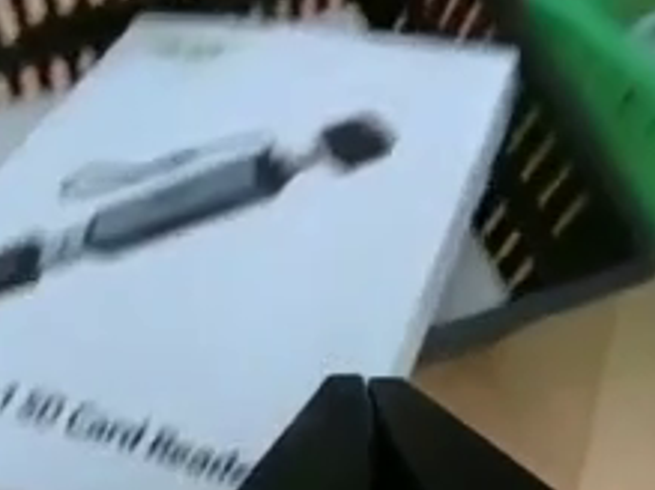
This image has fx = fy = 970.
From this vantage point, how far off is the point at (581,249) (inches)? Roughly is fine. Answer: 7 inches.
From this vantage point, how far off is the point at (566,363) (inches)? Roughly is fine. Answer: 8 inches.
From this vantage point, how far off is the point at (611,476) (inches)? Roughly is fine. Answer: 8 inches.
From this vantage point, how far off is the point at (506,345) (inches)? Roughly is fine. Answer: 9 inches.
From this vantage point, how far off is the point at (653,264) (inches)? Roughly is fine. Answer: 7 inches.
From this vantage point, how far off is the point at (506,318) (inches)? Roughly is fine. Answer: 6 inches.
